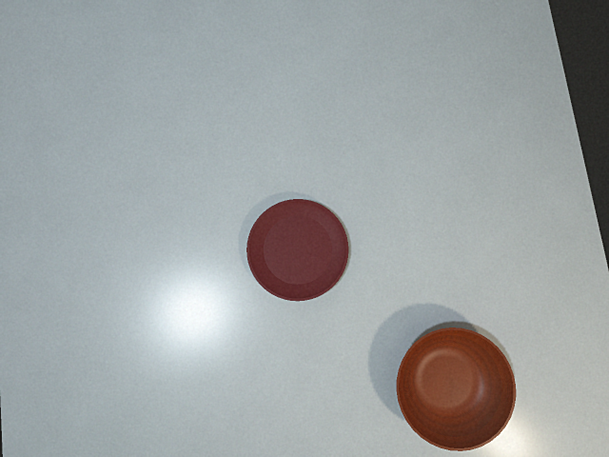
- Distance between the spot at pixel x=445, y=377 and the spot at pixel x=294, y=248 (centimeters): 26
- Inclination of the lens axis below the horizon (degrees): 84
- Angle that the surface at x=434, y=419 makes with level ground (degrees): 36
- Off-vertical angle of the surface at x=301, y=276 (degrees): 90
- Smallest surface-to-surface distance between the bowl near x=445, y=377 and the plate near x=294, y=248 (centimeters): 12
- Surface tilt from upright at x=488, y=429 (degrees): 34
